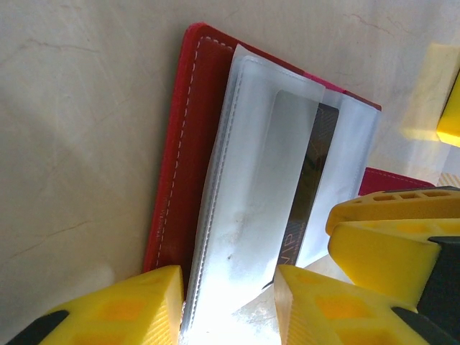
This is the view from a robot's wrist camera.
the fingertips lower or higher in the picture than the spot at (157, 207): lower
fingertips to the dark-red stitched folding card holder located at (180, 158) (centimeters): 4
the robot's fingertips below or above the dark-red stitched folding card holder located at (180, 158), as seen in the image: below
